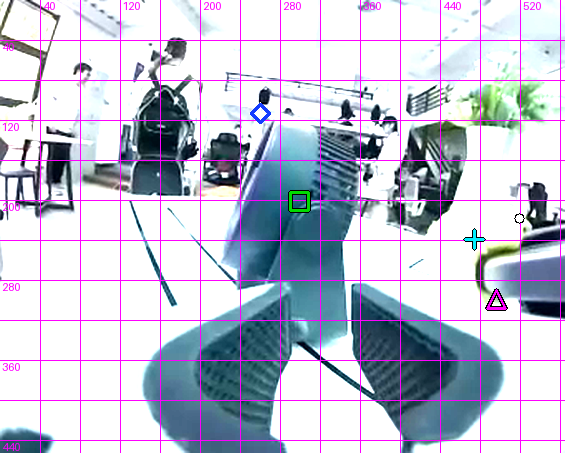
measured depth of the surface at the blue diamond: 3.2 metres.
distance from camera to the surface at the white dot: 0.1 metres.
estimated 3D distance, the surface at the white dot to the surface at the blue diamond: 3.5 metres.
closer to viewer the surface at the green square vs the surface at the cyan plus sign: The surface at the cyan plus sign.
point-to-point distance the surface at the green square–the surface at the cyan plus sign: 0.1 metres.
